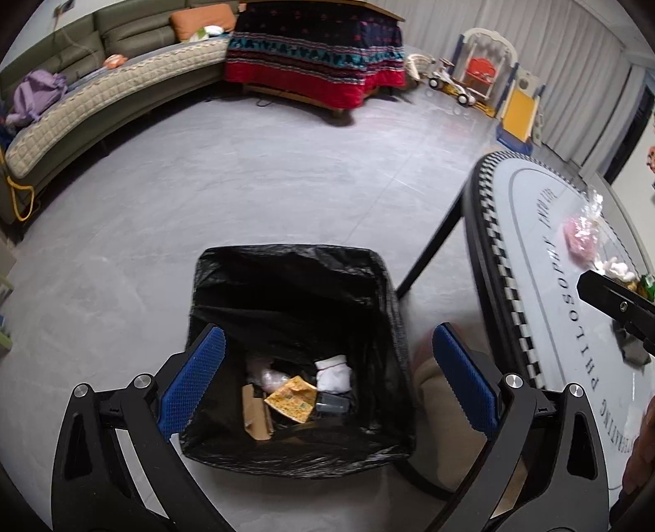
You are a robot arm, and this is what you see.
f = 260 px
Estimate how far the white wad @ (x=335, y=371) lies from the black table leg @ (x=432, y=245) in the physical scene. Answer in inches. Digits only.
12.7
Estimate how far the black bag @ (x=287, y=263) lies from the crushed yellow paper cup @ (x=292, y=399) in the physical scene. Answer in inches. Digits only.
10.5
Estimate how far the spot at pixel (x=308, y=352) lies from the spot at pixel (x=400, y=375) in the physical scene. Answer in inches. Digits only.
8.9
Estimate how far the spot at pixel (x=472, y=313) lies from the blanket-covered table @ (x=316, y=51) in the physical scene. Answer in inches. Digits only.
51.2
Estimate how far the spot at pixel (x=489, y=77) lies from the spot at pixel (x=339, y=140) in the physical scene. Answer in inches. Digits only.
100.6
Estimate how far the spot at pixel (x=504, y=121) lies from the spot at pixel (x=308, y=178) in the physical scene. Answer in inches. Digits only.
91.0
